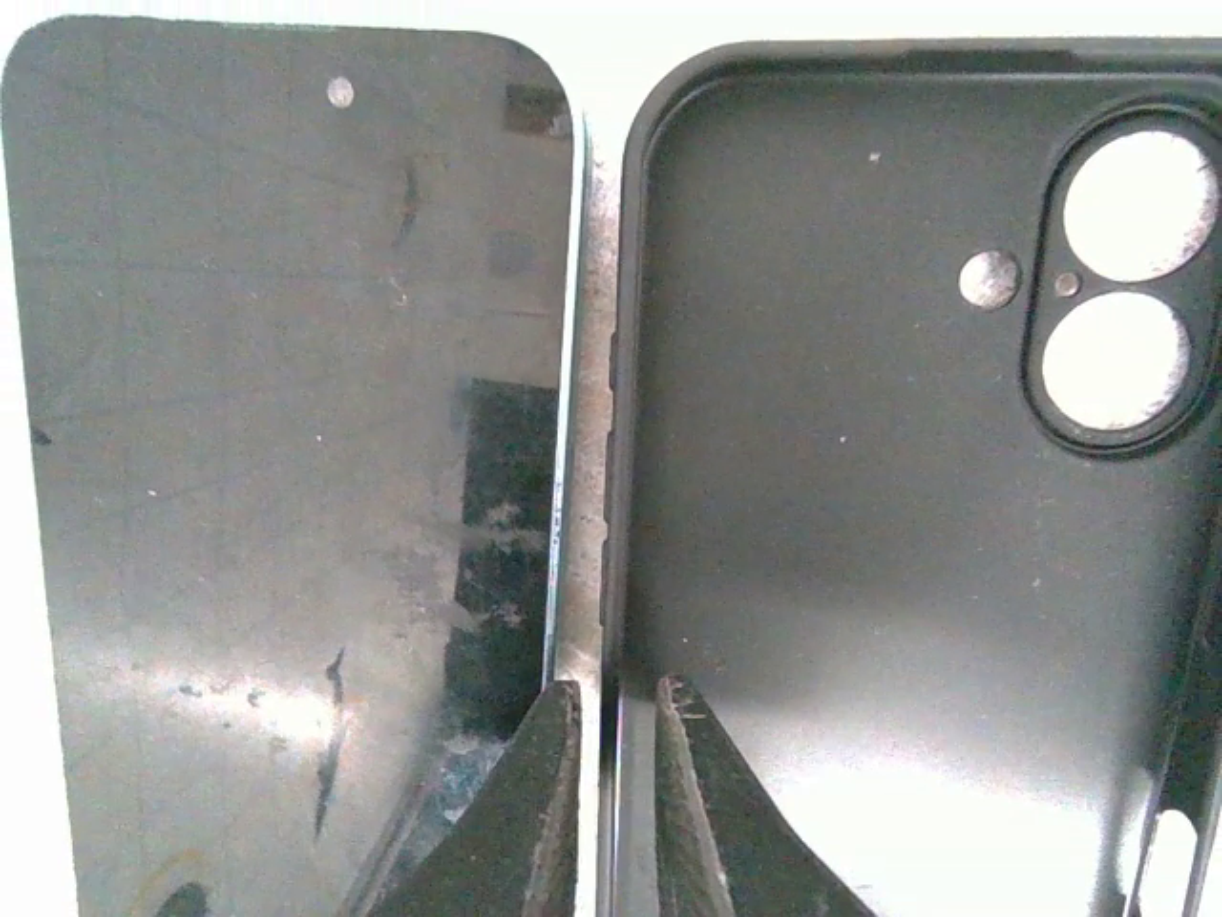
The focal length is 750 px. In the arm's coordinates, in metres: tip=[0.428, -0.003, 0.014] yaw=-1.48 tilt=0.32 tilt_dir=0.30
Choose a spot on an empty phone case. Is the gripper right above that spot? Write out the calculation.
Empty phone case: at (860, 537)
Going straight down, the gripper lands at: (621, 704)
Gap right in the image ≈ 0.031 m
Gap up in the image ≈ 0.022 m
Image right, in the arm's axes = (cos(yaw), sin(yaw)) = (cos(-1.48), sin(-1.48)) = (0.091, -0.996)
Image up, in the arm's axes = (-sin(yaw), cos(yaw)) = (0.996, 0.091)
Move = gap right × image right + gap up × image up = 0.031 × (0.091, -0.996) + 0.022 × (0.996, 0.091) = (0.025, -0.029) m
New position = tip + move = (0.428, -0.003) + (0.025, -0.029) = (0.453, -0.032) m
Distance to move = √(0.025² + (-0.029)²) = 0.038 m
Lined up (within 0.02 m)? 0.038 ≥ 0.02, so no
